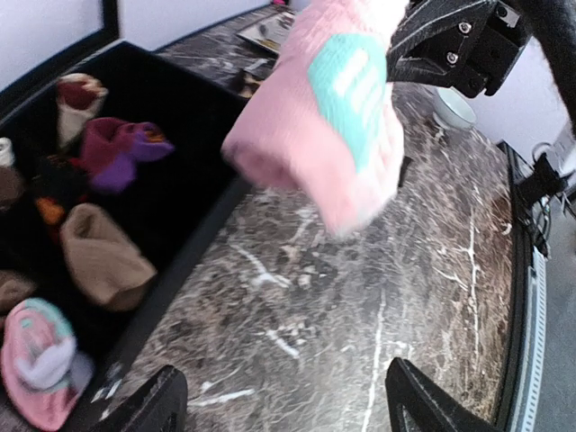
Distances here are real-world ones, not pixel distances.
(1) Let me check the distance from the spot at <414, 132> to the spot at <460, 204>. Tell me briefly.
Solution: My estimate is 6.2 inches.
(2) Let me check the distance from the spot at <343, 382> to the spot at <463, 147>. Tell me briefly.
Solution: My estimate is 21.4 inches.
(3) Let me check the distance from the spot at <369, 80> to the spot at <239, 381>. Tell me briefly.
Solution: My estimate is 10.0 inches.
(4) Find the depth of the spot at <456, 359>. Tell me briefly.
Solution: Maybe 12.6 inches.
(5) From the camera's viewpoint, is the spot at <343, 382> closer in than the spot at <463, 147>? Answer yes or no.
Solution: Yes
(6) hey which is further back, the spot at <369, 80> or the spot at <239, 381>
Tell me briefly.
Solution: I'd go with the spot at <239, 381>.
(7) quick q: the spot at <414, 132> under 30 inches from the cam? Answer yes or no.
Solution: Yes
